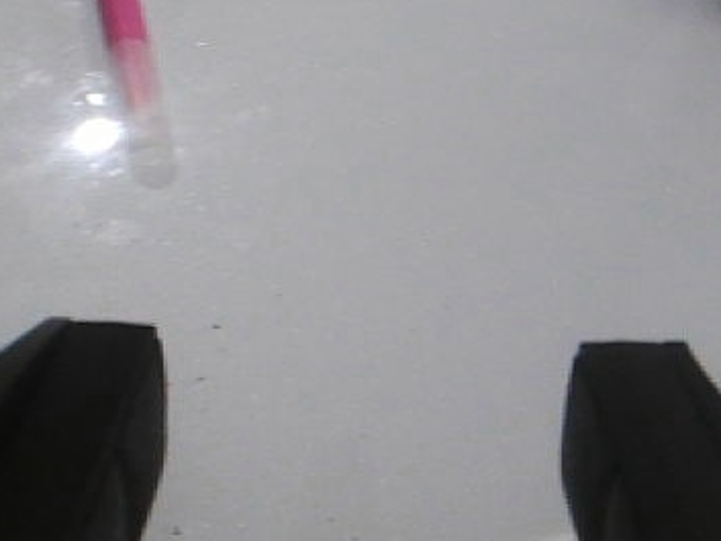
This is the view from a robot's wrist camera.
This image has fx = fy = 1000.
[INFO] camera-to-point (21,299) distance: 0.314 m.
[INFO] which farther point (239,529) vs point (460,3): Point (460,3).
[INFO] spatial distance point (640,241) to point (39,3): 0.228 m.
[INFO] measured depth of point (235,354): 0.312 m.
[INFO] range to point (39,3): 0.358 m.
